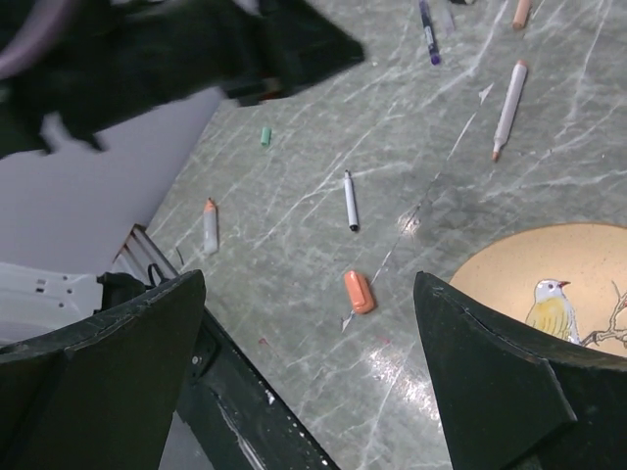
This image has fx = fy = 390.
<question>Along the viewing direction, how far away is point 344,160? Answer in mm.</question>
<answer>Depth: 512 mm.</answer>
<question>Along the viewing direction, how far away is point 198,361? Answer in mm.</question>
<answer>Depth: 540 mm.</answer>
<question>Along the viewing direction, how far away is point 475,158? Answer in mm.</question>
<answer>Depth: 405 mm.</answer>
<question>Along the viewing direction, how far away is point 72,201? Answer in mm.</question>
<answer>Depth: 691 mm.</answer>
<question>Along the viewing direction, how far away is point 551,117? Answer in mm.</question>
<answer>Depth: 372 mm.</answer>
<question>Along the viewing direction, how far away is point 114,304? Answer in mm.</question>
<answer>Depth: 484 mm.</answer>
